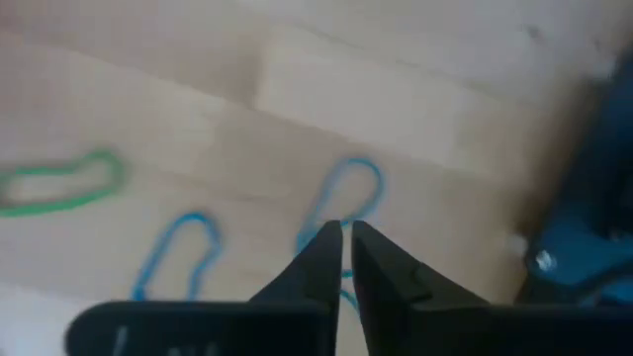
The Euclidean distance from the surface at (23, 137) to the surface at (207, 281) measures 5.0 inches.
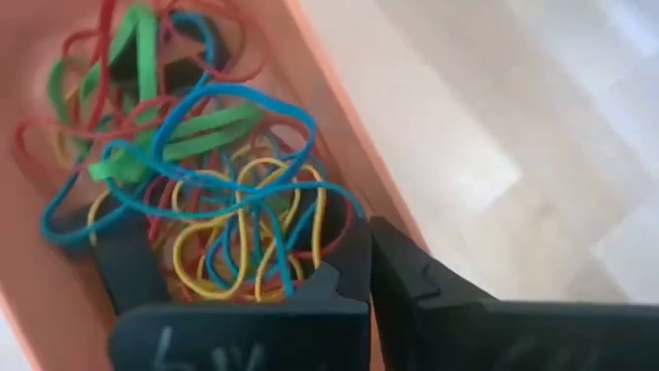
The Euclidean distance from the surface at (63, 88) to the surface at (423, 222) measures 7.3 inches.
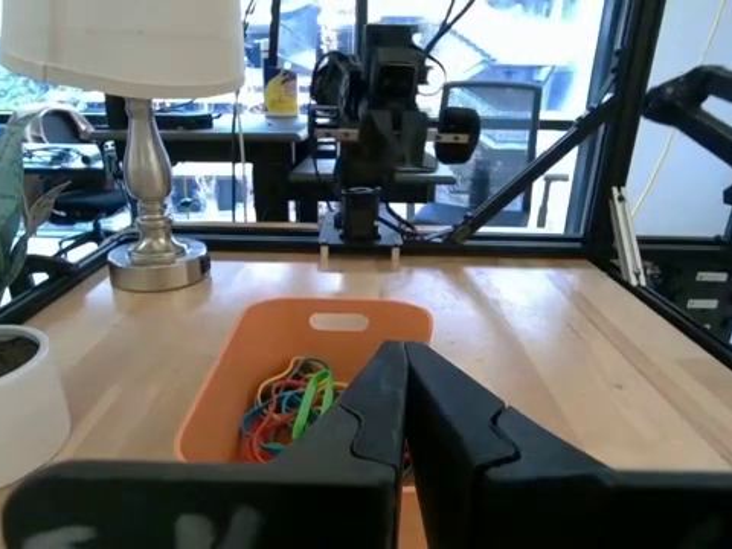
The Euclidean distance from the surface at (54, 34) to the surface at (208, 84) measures 5.8 inches.
